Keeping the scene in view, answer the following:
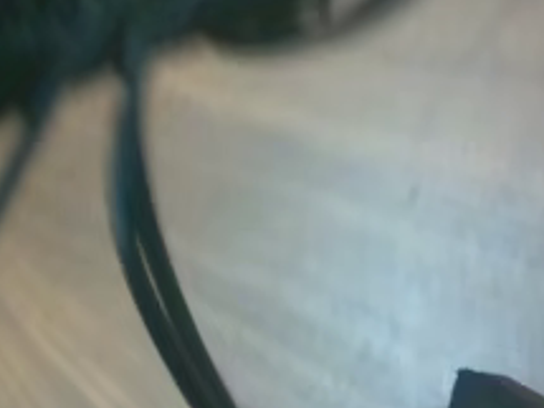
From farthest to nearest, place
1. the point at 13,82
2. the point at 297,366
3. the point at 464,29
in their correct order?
the point at 464,29 → the point at 297,366 → the point at 13,82

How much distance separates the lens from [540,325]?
28.2 centimetres

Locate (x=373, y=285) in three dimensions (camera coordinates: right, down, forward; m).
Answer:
(0.034, 0.028, 0.321)

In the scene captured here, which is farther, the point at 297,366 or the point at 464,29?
the point at 464,29

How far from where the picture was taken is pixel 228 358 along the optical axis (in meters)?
0.338

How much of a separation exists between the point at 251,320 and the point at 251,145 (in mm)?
92

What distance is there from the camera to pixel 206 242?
379mm

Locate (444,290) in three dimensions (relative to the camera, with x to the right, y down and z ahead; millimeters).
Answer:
(55, 28, 306)

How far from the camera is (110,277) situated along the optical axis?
40.0 cm

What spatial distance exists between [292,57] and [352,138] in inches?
2.77

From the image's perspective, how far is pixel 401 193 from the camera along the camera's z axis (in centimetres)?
33.7

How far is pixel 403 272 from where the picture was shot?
1.042 ft

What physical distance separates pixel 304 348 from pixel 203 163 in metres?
0.121

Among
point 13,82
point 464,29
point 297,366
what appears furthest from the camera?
point 464,29

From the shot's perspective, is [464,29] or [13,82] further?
[464,29]

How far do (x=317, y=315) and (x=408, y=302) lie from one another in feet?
0.114

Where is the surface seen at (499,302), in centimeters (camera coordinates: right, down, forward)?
(6.9, 3.0, 29.2)

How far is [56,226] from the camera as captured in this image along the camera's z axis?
1.469ft

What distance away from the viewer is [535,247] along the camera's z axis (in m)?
0.297

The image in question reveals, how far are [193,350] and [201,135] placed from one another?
0.121 meters

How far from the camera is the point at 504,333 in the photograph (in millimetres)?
287

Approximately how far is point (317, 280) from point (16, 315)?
0.178 meters
